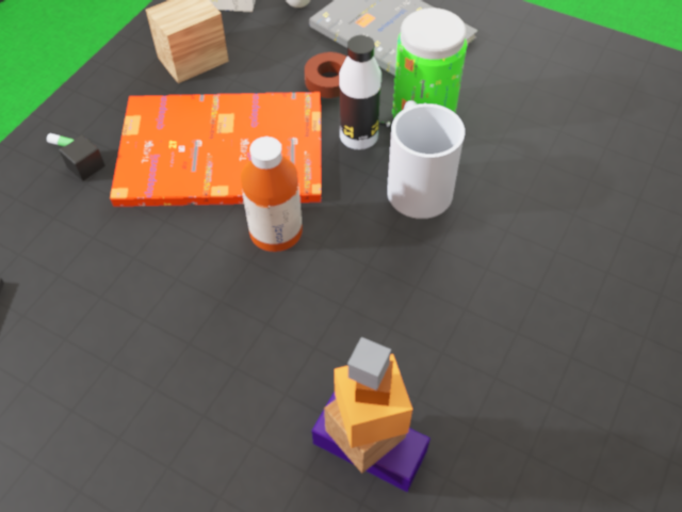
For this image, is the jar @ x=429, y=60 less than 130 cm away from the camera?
Yep
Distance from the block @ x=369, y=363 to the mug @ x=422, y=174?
Around 30 cm
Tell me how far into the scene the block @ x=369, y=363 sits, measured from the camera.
Around 56 cm
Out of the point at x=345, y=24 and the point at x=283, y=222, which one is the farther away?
The point at x=345, y=24
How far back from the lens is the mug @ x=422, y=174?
Around 81 cm
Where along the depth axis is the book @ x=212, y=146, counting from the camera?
Around 92 cm
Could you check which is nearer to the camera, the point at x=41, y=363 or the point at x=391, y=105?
The point at x=41, y=363
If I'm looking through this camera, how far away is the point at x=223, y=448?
Around 72 cm
